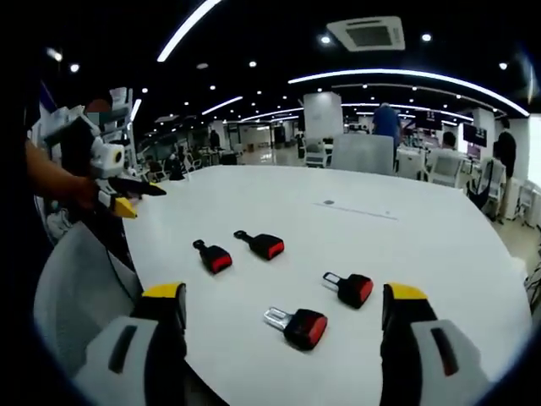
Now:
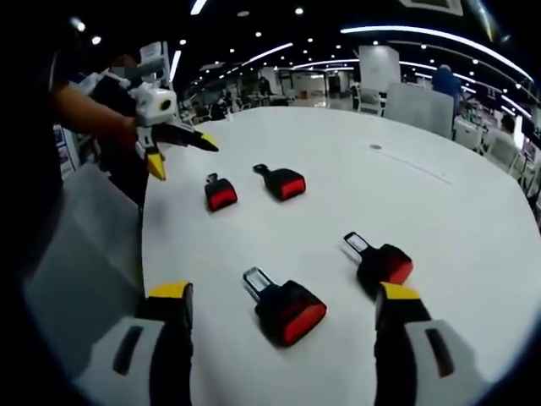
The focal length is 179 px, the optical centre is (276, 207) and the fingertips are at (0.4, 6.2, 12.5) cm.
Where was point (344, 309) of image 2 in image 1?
[337, 320]
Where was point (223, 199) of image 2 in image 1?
[221, 263]
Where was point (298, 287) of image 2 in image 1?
[307, 310]
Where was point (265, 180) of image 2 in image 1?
[249, 245]
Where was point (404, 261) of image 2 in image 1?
[367, 281]
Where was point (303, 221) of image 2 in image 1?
[289, 271]
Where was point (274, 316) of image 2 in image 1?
[297, 331]
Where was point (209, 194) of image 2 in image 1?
[208, 260]
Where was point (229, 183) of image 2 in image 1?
[222, 249]
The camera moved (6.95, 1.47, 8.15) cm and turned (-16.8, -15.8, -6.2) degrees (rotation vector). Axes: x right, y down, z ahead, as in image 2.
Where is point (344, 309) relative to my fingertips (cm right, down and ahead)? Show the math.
Same point in image 1: (337, 320)
Lens distortion: too large to triangulate
Depth by eye ≈ 14.1 cm
Right of the camera ≈ 6.5 cm
Down from the camera ≈ 9.7 cm
From the fingertips = (right, down, depth) - fingertips = (6.5, 9.7, 14.1) - (0.4, 6.2, 12.5) = (6.1, 3.5, 1.6) cm
Between the fingers? no
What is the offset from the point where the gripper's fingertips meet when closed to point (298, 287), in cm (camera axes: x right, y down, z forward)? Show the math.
Same point in image 1: (307, 310)
Lens distortion: noticeable, but triangulation still works here
With the camera's turn undone = (307, 310) rotated by (16.8, 15.8, 6.2) degrees = (346, 259)
Disparity in x = 346 - 298 = 48 px
Pixels from centre = 346 - 276 = 70 px
Depth = (focal length × move right - pixels from centre × move ahead) / disparity = (179 × 6.95 - 70 × 8.15) / 48 = (1244.05 - 570.5) / 48 = 673.55 / 48 = 14.0 cm
Right of the camera ≈ 1.9 cm
Down from the camera ≈ 6.8 cm
From the fingertips = (right, down, depth) - fingertips = (1.9, 6.8, 14.0) - (0.4, 6.2, 12.5) = (1.5, 0.6, 1.5) cm
Between the fingers? maybe
